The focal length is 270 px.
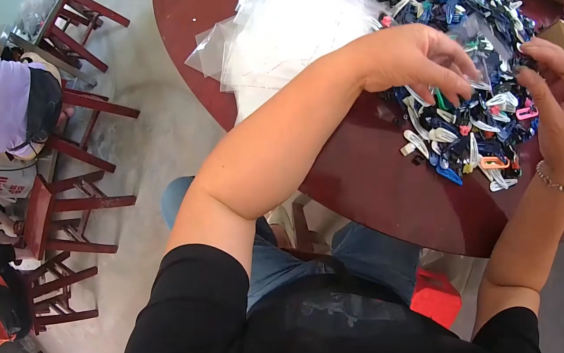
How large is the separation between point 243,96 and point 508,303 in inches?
16.83

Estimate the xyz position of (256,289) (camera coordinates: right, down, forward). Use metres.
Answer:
(-0.055, 0.232, 0.524)

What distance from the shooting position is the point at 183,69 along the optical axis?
345 mm

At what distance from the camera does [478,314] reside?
264 millimetres

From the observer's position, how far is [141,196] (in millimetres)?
1259

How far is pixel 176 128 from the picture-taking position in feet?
4.163

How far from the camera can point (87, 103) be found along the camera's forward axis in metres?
1.018

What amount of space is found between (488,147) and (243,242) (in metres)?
0.335

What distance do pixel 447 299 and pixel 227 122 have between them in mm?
978

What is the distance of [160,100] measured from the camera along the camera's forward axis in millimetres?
1287

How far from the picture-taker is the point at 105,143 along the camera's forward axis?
1.305 m

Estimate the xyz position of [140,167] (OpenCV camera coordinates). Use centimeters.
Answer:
(-73.3, -4.1, 127.2)

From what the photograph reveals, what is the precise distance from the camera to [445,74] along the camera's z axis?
20.2 cm

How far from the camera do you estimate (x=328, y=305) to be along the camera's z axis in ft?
0.832

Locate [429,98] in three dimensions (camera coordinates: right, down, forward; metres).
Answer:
(0.163, -0.085, 0.261)

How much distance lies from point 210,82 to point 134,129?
1.179 metres
